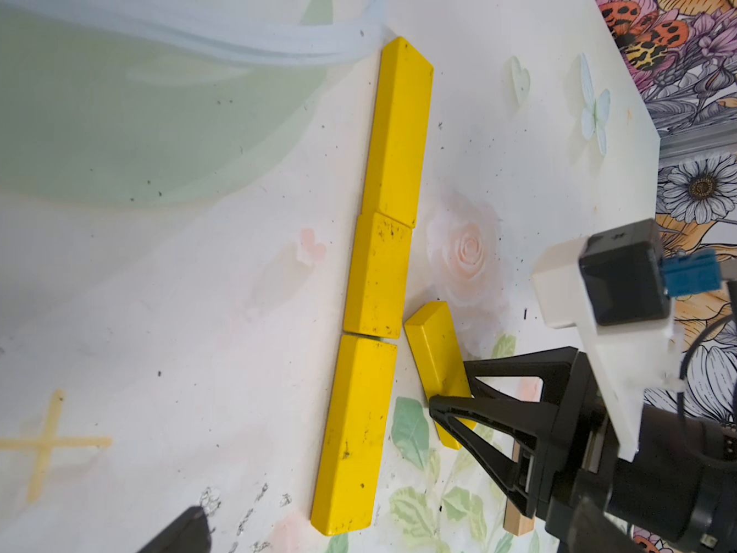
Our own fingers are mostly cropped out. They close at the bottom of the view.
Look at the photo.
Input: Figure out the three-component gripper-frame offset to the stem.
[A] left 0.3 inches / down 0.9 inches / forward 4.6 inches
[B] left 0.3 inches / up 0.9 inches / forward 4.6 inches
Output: [B] left 0.3 inches / up 0.9 inches / forward 4.6 inches
